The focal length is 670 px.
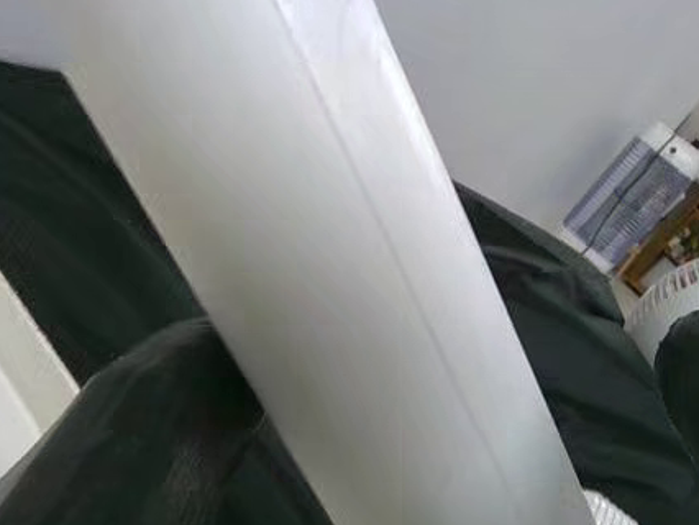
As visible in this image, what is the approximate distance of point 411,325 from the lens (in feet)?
0.24

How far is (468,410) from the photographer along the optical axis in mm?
75

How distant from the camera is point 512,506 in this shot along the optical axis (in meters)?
0.08

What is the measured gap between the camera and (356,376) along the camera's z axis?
73mm

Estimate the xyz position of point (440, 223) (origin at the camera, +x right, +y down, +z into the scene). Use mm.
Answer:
(10, -4, 73)

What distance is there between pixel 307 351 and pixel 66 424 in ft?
0.08

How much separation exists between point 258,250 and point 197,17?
2.3cm

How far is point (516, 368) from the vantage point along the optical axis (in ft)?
0.26

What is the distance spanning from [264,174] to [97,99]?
0.02 m

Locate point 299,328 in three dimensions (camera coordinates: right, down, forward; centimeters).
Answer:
(-0.5, 0.7, 7.3)

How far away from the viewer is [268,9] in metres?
0.07

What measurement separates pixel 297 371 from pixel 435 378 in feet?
0.05

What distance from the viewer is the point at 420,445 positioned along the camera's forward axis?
74mm

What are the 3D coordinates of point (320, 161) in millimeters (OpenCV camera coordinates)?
(-3, -10, 68)

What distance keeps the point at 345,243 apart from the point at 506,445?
31 mm

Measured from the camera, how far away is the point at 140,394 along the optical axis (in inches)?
2.79

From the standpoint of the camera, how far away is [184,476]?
0.07 meters

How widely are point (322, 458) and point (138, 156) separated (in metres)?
0.04
